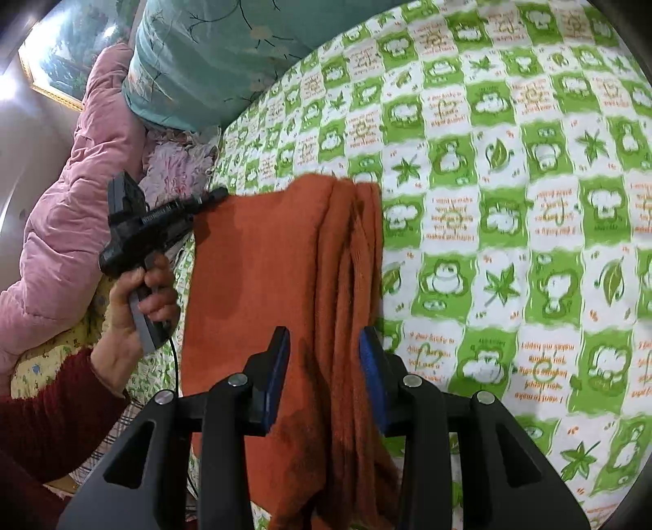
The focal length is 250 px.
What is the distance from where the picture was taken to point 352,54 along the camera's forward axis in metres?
0.203

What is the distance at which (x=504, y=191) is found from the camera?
13.4 centimetres

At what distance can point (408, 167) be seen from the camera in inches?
7.45

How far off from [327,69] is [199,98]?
12.06 inches

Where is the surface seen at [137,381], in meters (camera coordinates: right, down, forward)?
(-0.509, 0.302, 0.499)

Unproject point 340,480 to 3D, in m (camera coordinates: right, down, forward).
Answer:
(0.011, 0.135, 0.121)

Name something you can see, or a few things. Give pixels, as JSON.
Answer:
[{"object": "teal pillow", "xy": [212, 57]}, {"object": "dark red sleeve", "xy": [45, 416]}, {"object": "pink quilted cover", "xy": [78, 228]}]

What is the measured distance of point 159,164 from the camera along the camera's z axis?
48.9 cm

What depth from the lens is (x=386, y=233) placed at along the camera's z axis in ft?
0.620

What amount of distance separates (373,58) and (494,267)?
0.784 feet

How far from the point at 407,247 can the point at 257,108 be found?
1.195ft

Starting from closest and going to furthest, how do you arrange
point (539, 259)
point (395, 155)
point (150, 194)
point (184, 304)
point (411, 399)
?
1. point (411, 399)
2. point (539, 259)
3. point (395, 155)
4. point (184, 304)
5. point (150, 194)

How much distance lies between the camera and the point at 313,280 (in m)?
0.166

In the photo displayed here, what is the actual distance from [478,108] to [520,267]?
0.127 meters

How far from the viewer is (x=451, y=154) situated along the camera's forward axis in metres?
0.161

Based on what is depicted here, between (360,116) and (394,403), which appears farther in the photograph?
(360,116)

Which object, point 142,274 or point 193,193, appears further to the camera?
point 193,193

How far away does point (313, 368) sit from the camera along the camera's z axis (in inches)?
5.89
